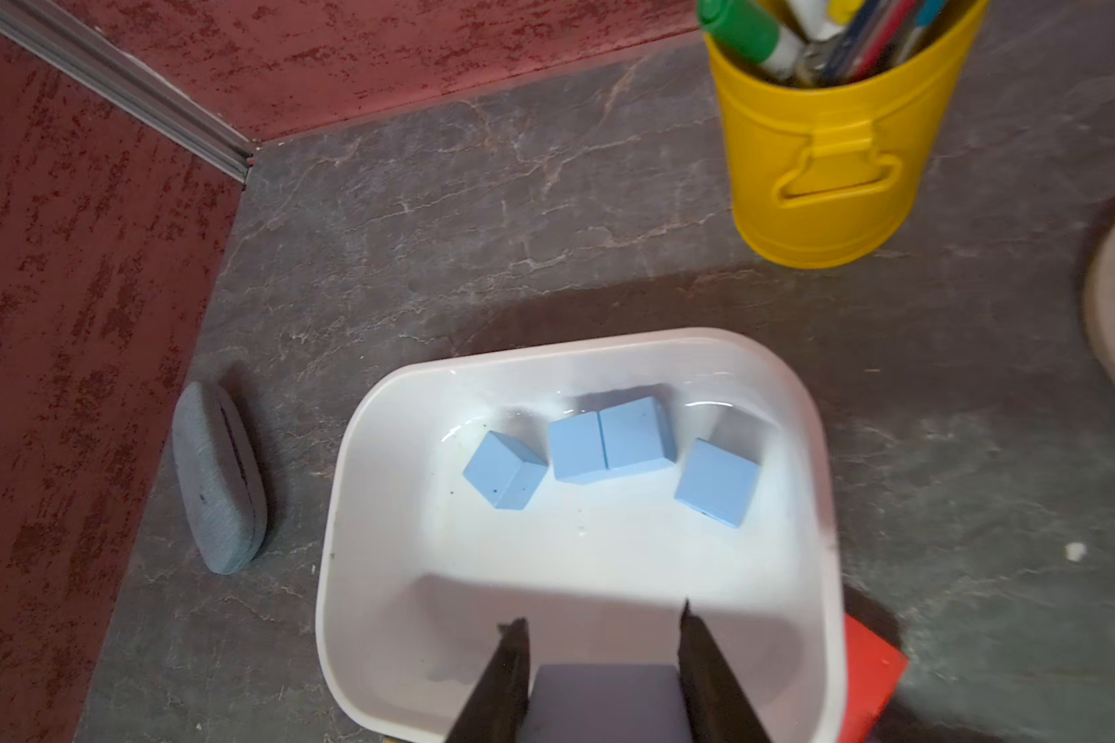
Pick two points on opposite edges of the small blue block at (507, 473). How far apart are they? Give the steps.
Real size ≈ 3.9 cm
Edge pixels: (474, 453), (534, 490)
Size in pixels = √((534 − 474)² + (490 − 453)²) = 70 px
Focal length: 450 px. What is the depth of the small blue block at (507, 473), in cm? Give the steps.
Depth = focal length × real size / size in pixels = 450 × 3.9 / 70 = 25.1 cm
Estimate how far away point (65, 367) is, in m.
0.426
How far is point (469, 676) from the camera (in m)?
0.243
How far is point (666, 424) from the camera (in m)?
0.231
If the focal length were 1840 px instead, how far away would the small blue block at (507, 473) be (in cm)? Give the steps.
Depth = focal length × real size / size in pixels = 1840 × 3.9 / 70 = 102.5 cm
